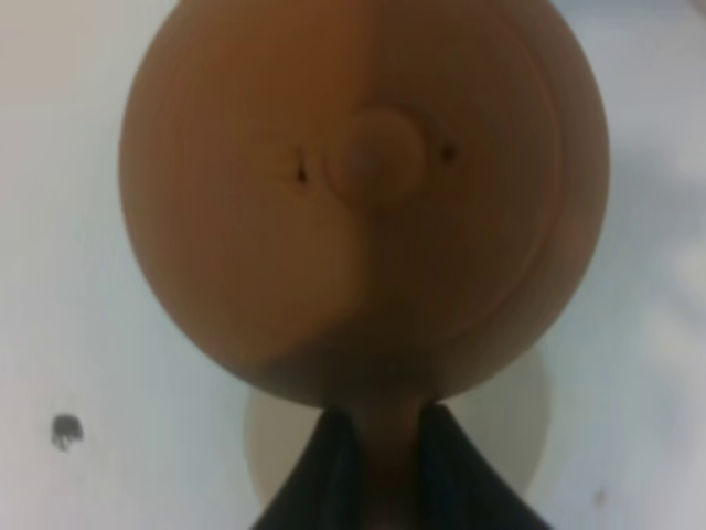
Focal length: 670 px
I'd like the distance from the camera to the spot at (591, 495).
260 millimetres

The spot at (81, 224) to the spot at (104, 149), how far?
25 millimetres

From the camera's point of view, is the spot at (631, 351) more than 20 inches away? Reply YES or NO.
NO

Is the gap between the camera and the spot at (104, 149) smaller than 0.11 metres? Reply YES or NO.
NO

